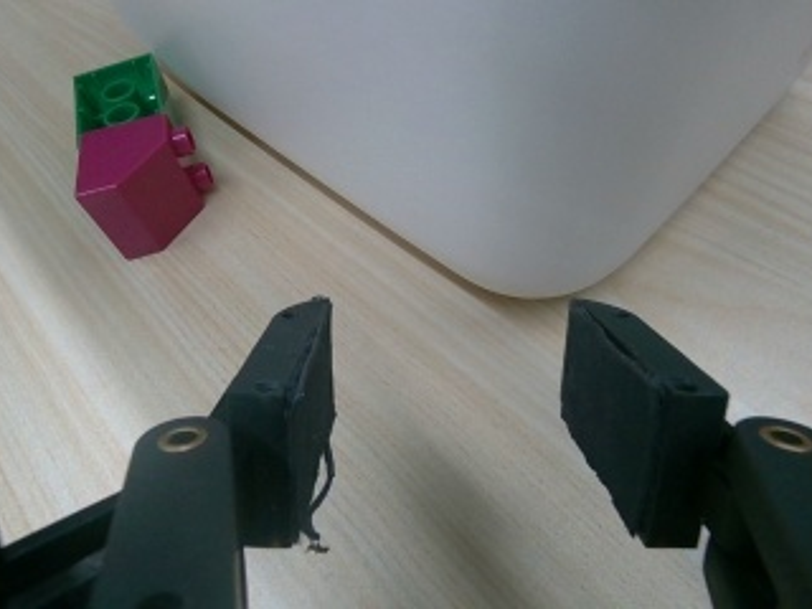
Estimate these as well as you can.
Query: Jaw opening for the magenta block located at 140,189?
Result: I'd estimate 3 cm.
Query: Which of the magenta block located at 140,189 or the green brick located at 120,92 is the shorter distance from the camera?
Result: Closer: the magenta block
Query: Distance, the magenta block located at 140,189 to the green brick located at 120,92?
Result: Roughly 7 cm.
